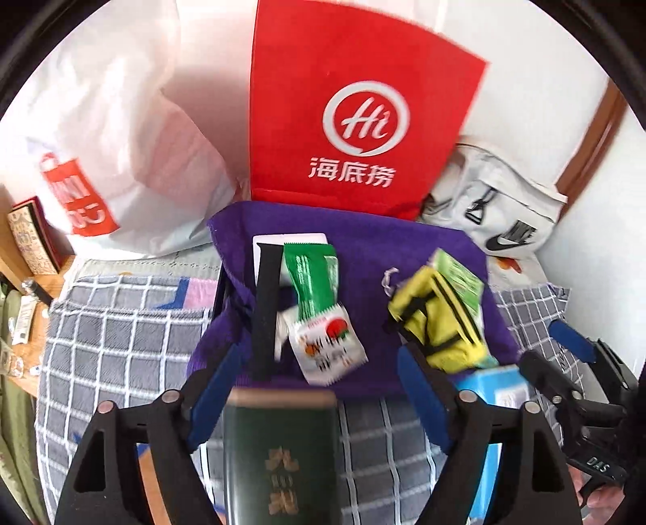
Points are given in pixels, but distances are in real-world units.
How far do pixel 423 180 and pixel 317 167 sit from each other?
13.2 centimetres

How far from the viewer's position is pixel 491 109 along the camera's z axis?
0.272 m

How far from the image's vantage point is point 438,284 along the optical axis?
0.215m

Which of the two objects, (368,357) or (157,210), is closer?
(157,210)

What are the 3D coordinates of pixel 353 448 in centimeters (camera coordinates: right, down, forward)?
(3.2, 15.3, 18.9)

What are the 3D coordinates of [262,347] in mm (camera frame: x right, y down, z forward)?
(-47, 56, 197)

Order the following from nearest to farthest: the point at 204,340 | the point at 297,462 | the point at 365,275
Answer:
the point at 297,462
the point at 204,340
the point at 365,275

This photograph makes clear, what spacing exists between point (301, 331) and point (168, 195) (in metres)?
0.175

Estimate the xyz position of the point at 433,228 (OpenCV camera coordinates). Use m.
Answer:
(0.162, -0.074, 0.321)

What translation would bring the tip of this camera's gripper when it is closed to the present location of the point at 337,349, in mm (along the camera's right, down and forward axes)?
(17, 29, 94)

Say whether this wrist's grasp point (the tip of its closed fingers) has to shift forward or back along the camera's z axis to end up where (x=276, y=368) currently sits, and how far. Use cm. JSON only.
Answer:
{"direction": "forward", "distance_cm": 7.9}

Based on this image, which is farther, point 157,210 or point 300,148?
point 300,148

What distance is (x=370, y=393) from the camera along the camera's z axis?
0.622ft

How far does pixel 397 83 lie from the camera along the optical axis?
0.167m

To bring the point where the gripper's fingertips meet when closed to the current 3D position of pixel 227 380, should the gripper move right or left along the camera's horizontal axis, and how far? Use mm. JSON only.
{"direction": "left", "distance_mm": 37}

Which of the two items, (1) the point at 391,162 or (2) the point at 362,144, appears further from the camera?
(1) the point at 391,162

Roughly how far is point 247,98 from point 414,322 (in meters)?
0.336

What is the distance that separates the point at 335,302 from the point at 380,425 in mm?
130

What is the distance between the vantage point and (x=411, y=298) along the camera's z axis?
9.11 inches

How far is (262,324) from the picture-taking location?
8.32 inches

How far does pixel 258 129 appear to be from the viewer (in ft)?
0.685

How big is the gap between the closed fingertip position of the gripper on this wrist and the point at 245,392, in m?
0.067

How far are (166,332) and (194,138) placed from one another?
194 mm

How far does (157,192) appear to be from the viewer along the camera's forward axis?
170mm

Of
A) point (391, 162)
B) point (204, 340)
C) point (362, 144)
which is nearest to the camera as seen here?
point (204, 340)

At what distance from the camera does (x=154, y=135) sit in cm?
13.6

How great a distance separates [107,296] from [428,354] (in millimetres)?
359
